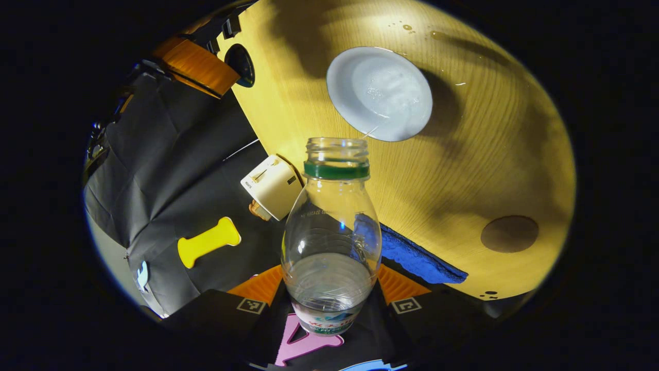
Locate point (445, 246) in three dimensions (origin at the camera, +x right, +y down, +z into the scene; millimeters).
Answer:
(231, 133, 248)

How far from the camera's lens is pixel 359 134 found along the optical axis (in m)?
0.24

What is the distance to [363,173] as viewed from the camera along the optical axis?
84 millimetres

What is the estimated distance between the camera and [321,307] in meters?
0.07

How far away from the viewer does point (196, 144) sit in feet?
1.54

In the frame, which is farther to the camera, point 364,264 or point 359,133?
point 359,133

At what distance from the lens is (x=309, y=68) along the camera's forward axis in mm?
185

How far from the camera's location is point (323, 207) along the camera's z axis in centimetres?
8.1

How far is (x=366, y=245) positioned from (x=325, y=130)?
251mm

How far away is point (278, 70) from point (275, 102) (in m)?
0.10

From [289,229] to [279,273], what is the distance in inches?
2.03

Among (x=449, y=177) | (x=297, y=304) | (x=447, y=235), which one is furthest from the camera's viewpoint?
(x=447, y=235)

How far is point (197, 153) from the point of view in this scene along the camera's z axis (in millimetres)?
468

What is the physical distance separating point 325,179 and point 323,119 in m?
0.22

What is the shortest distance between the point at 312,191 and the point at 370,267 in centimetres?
6.0

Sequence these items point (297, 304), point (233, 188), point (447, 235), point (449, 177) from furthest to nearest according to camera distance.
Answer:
point (233, 188) → point (447, 235) → point (449, 177) → point (297, 304)

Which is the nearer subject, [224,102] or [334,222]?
[334,222]

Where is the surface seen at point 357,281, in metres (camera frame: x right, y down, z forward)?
(0.015, 0.059, 0.077)

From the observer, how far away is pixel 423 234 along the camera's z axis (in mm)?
278

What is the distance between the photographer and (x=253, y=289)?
76 millimetres

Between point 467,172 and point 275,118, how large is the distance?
41.7 cm

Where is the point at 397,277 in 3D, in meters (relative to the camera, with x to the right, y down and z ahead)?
(0.047, 0.071, 0.091)

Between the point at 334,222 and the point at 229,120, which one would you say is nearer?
the point at 334,222
